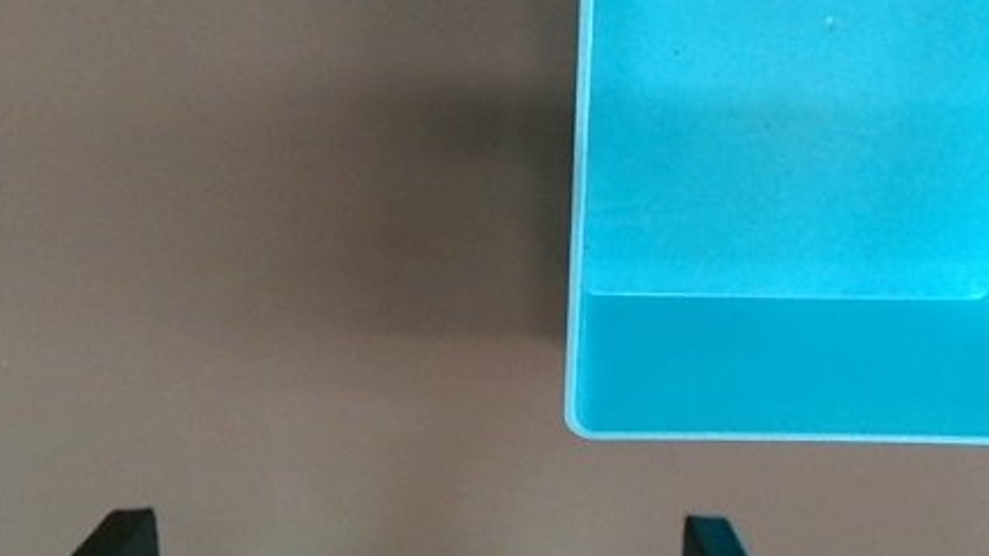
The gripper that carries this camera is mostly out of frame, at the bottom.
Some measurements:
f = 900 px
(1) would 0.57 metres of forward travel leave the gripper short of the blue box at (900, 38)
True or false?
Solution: false
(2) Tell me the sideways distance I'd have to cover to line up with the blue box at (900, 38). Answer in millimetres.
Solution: right: 205 millimetres
